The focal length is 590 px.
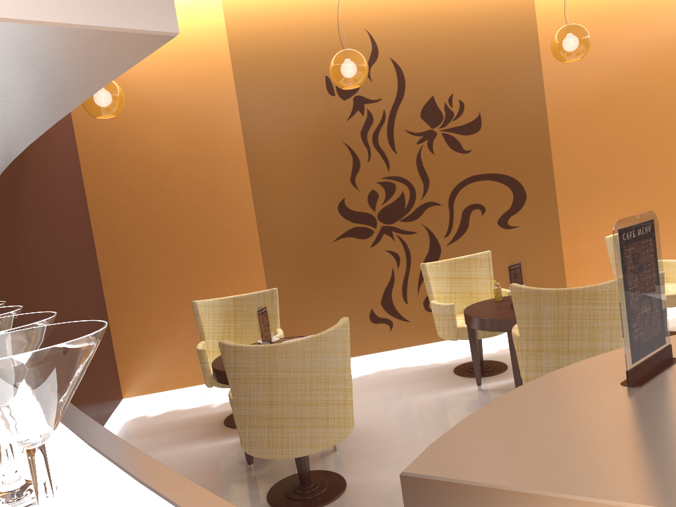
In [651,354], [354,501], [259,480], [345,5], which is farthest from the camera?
[345,5]

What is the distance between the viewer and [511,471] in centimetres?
112

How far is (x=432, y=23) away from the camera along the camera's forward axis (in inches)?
228

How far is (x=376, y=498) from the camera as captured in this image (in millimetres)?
3260

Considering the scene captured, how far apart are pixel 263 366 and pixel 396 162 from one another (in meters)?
3.32

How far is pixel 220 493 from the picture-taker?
11.8ft

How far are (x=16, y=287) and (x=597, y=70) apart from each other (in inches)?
223

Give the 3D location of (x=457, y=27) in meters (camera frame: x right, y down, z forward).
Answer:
(1.19, -2.25, 5.83)

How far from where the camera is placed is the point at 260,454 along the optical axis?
317 centimetres

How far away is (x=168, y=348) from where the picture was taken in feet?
18.5

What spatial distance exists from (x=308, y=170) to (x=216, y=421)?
247 cm

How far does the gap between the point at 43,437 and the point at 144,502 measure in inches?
5.2

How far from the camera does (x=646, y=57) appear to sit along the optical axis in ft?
20.1

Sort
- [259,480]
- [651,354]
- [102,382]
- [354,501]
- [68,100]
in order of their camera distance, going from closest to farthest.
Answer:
[68,100]
[651,354]
[354,501]
[259,480]
[102,382]

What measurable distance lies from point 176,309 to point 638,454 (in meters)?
4.99

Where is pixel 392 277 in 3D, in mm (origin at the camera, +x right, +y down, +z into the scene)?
(549, 243, 5904)

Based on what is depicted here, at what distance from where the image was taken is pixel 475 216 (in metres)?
5.98

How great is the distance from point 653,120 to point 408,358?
361 centimetres

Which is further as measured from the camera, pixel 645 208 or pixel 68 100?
pixel 645 208

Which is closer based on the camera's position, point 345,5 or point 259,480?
point 259,480

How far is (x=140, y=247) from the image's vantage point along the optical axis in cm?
555

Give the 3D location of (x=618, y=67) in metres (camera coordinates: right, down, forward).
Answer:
(2.92, -1.94, 6.09)

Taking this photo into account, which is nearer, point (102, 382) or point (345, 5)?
point (102, 382)
